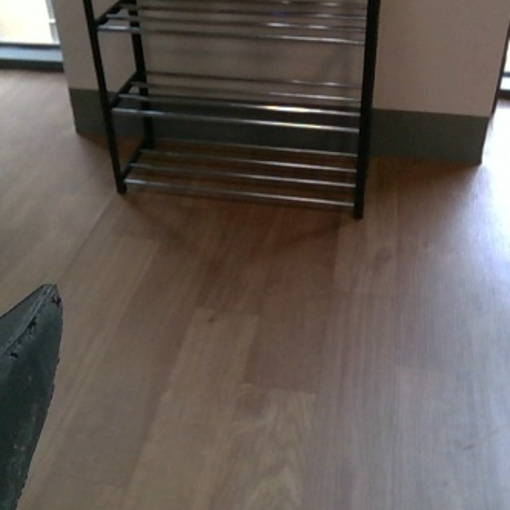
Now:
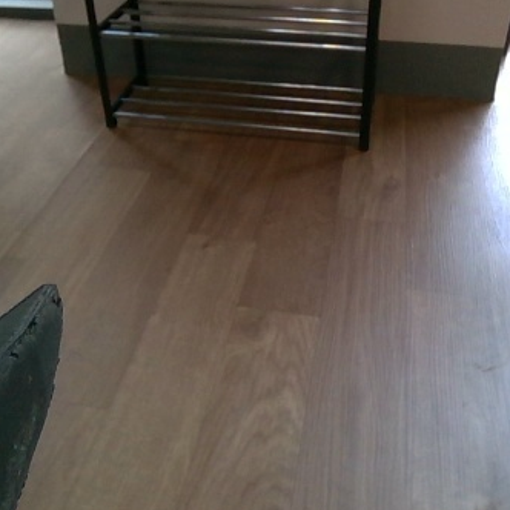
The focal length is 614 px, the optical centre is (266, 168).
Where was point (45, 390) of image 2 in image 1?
on the gripper
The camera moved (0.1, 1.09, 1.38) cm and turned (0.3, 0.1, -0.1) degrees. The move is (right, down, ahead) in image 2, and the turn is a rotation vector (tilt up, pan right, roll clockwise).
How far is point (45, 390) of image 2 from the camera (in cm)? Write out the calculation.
Same point in image 1: it moves with the camera, so can't triangulate
Depth ≈ 9.1 cm
